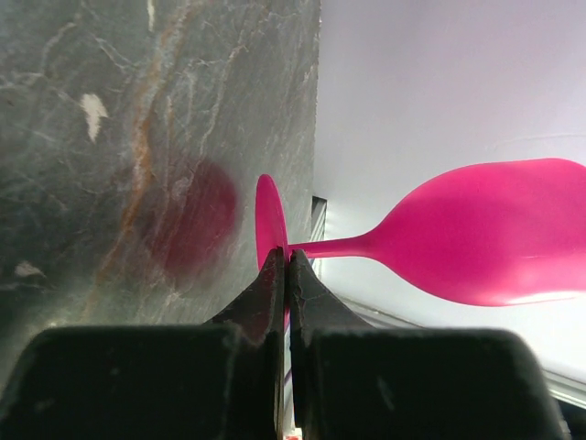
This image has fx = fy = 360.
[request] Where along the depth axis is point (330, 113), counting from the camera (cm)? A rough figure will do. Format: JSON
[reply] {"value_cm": 34}
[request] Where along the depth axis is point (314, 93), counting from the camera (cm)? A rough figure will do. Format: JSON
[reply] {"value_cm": 27}
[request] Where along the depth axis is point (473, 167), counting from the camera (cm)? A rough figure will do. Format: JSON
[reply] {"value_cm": 18}
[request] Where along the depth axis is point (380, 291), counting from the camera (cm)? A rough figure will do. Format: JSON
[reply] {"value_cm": 60}
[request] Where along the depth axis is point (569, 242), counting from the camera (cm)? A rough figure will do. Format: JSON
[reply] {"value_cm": 15}
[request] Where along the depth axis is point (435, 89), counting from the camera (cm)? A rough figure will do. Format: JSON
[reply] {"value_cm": 28}
